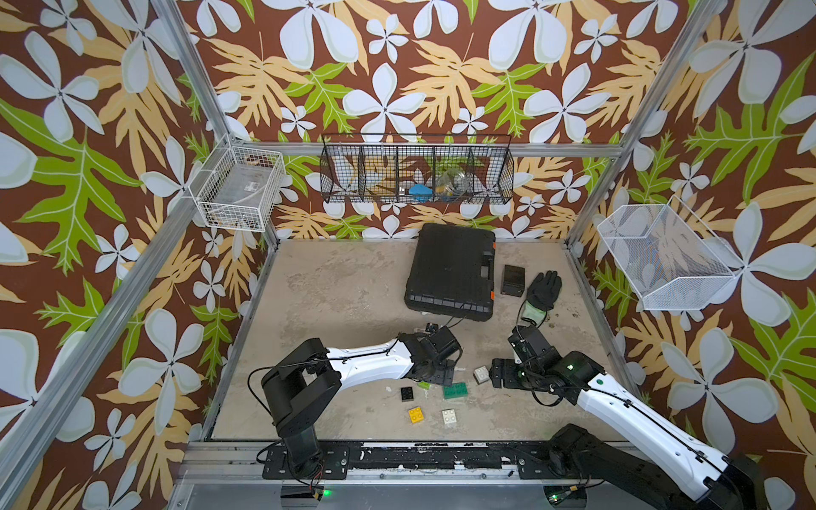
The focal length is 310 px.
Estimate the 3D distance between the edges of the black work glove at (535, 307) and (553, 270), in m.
0.17
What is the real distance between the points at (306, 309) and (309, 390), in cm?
61.5
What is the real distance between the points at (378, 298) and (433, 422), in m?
0.42
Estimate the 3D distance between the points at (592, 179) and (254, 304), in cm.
124.7
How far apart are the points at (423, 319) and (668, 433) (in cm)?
65.8
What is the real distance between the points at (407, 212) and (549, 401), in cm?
76.4
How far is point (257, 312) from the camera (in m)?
1.04
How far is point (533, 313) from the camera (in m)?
1.01
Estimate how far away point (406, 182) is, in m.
1.02
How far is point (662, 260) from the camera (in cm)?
81.6
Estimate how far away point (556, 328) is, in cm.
99.1
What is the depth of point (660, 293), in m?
0.67
